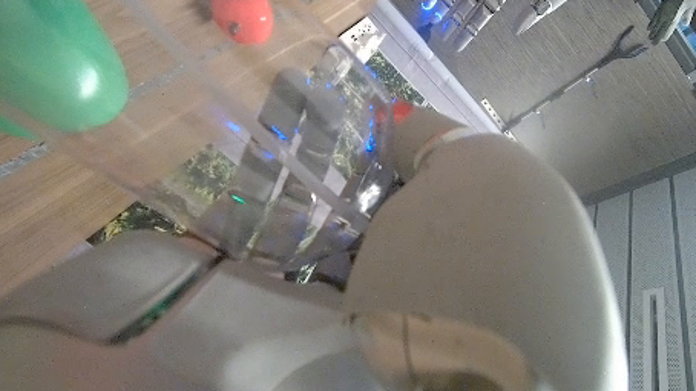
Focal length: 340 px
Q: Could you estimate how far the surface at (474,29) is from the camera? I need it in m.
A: 0.38
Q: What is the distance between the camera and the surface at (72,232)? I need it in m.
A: 0.46
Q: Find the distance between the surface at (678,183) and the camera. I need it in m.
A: 1.68
